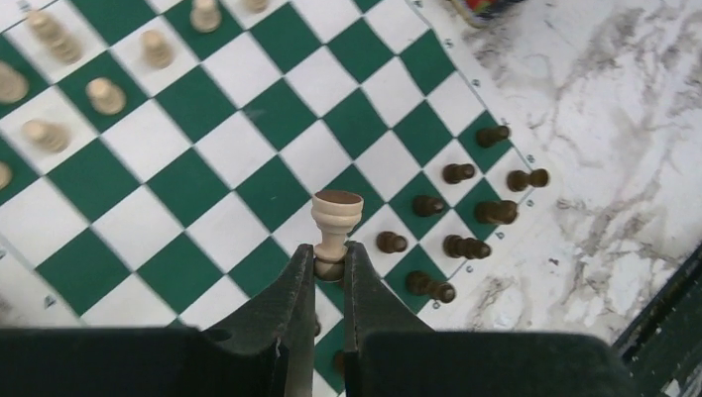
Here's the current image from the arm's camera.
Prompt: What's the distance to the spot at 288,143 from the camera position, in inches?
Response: 11.1

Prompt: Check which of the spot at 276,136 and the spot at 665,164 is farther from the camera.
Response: spot at 665,164

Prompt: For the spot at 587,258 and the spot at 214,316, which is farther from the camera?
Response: spot at 587,258

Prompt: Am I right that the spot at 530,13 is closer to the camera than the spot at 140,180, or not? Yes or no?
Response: No

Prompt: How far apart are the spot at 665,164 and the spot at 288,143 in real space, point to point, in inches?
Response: 13.5

